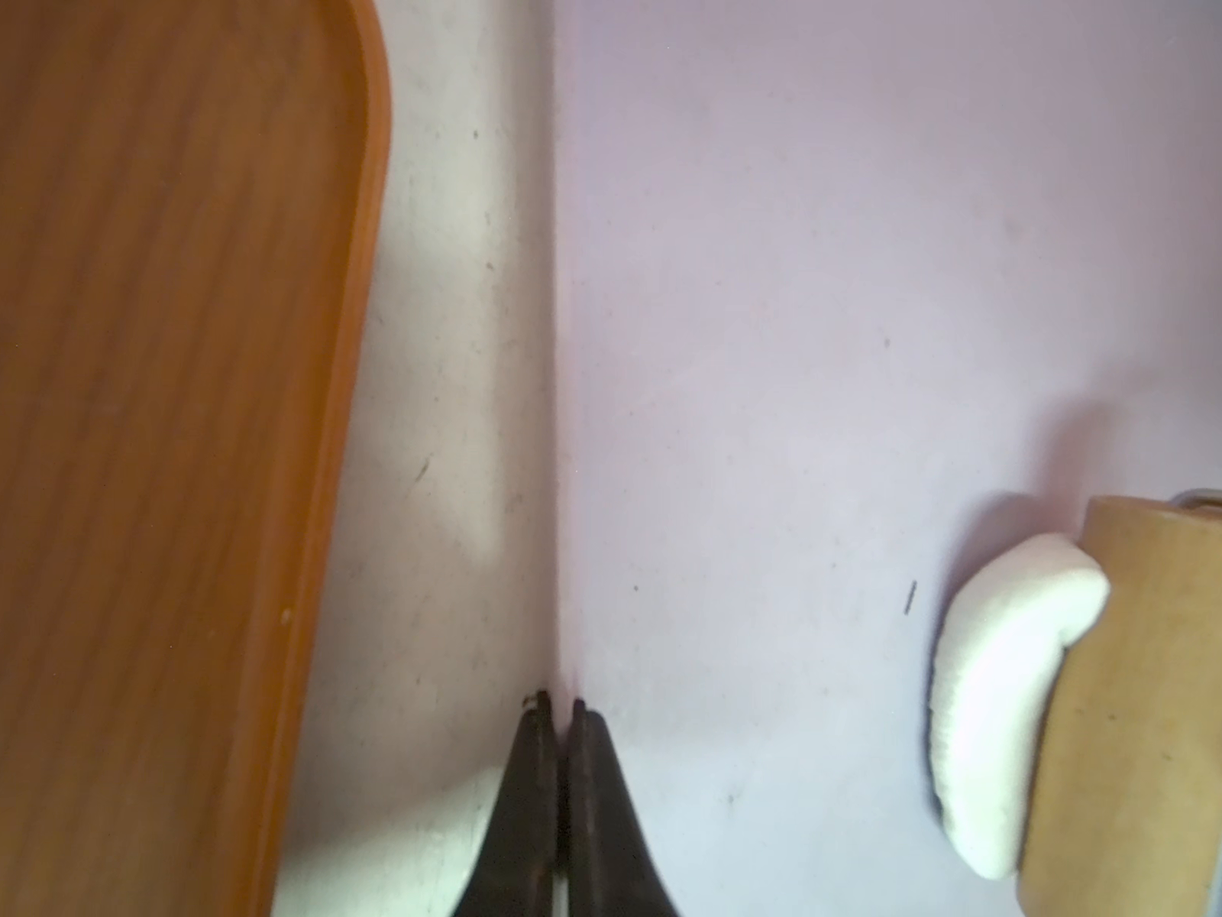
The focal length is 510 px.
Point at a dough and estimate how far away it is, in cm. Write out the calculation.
Position in the image: (995, 698)
Opposite edges: (948, 839), (1051, 533)
Apparent size = sqrt((1051 - 948)**2 + (839 - 533)**2) = 323 px
Physical size ~ 7.8 cm
Depth = focal length * physical size / apparent size = 510 * 7.8 / 323 = 12.3 cm
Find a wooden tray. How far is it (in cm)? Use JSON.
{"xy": [57, 396], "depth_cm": 6.9}
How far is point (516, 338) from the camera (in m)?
0.09
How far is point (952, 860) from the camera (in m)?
0.14
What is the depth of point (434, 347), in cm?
8.6
